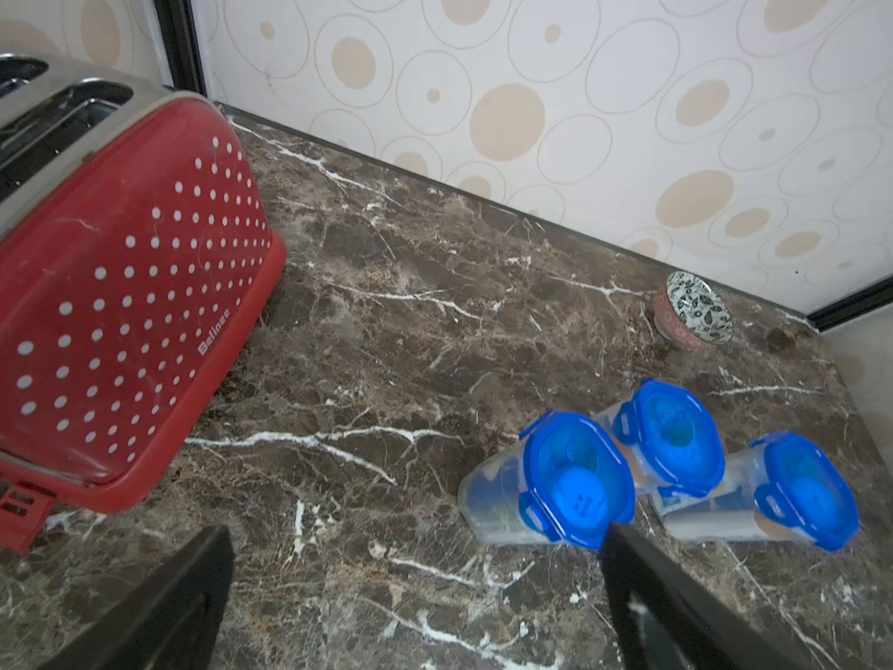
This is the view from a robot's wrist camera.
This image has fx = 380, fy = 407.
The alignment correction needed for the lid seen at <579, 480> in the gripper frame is 113 mm right and 112 mm down.
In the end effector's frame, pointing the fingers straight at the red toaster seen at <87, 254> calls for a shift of 173 mm left and 34 mm up.
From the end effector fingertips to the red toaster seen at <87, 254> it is 220 mm.
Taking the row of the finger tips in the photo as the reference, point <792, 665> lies below it.
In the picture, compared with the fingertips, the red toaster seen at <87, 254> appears higher.
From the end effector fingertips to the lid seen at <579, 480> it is 202 mm.
